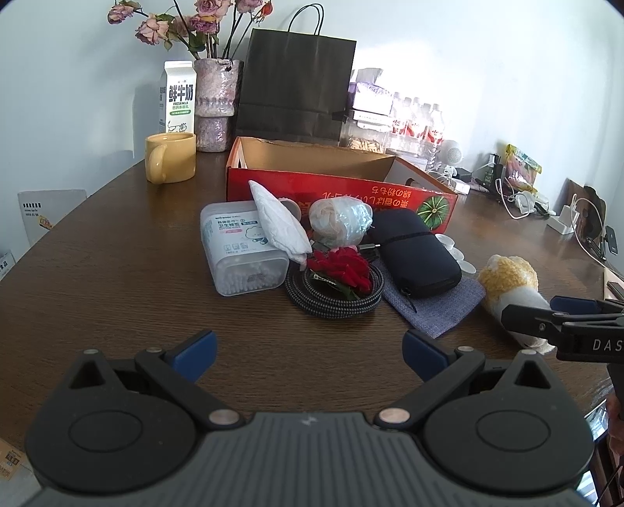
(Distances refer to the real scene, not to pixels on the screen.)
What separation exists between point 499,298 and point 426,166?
2.147ft

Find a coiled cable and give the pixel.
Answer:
[331,300]

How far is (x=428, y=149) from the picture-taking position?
77.0 cm

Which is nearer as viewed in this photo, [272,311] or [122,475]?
[122,475]

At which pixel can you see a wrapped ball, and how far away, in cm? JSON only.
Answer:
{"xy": [339, 220], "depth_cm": 29.6}

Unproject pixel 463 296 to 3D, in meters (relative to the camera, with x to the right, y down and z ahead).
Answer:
(0.154, 0.037, 0.263)

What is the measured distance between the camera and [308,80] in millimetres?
597

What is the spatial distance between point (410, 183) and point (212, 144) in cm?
47.7

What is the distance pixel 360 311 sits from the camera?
0.23m

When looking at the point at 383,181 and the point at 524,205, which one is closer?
the point at 383,181

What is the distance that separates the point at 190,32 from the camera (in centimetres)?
48.2

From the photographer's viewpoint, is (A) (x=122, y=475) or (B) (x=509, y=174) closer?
(A) (x=122, y=475)

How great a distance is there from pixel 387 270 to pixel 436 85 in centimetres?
73.0

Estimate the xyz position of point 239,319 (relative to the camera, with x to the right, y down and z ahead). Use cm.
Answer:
(-5.7, 4.7, 22.5)

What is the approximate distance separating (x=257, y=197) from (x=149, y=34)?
503 mm

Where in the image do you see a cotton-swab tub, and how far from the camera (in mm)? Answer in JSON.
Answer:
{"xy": [242, 249], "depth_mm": 230}

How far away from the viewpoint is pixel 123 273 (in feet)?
0.80

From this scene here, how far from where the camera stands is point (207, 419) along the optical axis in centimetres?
5.7

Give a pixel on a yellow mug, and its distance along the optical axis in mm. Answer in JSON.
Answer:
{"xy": [170, 162], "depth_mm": 429}

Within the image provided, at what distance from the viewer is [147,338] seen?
18.9 cm

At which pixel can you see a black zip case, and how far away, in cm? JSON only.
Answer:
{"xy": [415, 254], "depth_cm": 28.8}

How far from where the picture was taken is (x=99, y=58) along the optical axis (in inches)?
21.44

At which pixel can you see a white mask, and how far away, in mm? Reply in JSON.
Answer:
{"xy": [279, 224], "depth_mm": 251}
